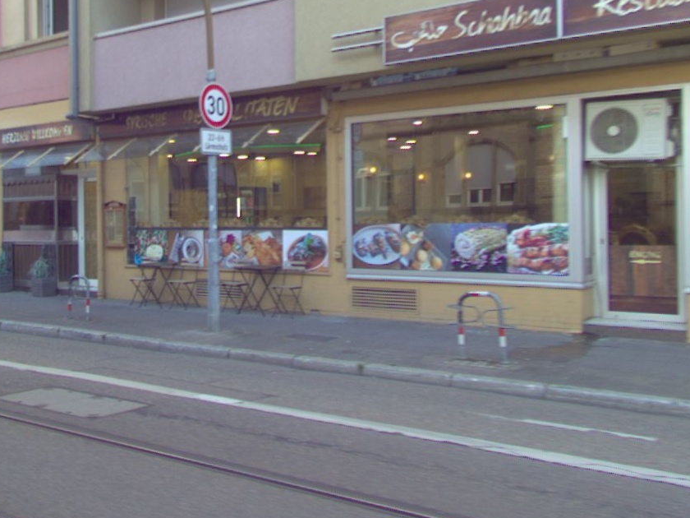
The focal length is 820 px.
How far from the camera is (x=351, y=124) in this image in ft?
39.3

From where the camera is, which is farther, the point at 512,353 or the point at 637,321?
the point at 637,321

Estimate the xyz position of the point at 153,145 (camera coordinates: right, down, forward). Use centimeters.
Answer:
(-331, -190, 1383)

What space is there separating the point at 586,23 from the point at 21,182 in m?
11.1

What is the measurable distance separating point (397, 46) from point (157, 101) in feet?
14.5

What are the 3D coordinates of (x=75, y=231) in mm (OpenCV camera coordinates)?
(-5389, -510, 15761)

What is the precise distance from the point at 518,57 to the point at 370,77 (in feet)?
6.63

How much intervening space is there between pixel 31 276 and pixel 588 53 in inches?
425

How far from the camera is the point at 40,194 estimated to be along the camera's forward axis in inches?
609

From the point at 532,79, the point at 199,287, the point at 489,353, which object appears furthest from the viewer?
the point at 199,287

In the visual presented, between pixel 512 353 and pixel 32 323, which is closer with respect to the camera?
pixel 512 353

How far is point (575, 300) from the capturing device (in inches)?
418

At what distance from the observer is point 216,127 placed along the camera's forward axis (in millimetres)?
13062

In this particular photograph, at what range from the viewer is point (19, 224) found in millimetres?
16499

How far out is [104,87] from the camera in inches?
532

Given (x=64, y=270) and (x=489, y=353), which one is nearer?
(x=489, y=353)

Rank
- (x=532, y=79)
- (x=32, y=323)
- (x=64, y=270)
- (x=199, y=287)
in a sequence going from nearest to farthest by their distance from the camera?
(x=532, y=79) → (x=32, y=323) → (x=199, y=287) → (x=64, y=270)

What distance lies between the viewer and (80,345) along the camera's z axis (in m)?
10.4

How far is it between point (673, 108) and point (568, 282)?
2239mm

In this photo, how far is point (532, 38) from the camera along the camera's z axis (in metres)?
9.73

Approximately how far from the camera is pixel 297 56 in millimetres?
11498

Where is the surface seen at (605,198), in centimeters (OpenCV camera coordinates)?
(312, -74, 1097)

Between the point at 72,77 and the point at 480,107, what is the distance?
7114mm
